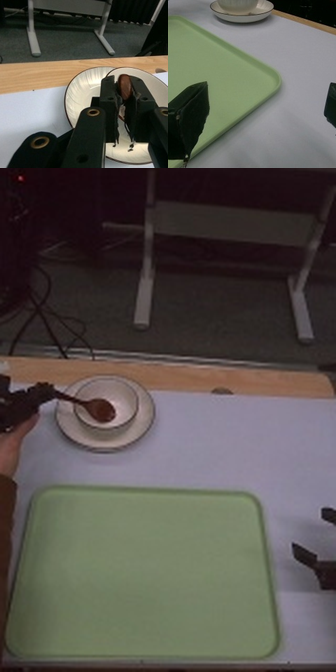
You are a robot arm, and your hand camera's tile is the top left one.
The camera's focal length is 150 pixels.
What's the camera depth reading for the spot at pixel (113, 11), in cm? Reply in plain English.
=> 209.5 centimeters or so.
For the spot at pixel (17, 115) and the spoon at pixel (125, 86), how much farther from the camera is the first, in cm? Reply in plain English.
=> Depth difference is 13.6 centimeters.
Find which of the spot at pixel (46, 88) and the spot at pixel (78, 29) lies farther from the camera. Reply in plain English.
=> The spot at pixel (78, 29) is farther.
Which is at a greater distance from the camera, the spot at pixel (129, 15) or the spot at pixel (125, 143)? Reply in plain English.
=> The spot at pixel (129, 15) is the farther one.
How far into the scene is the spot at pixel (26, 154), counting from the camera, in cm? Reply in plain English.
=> Looks like 5.5 centimeters.
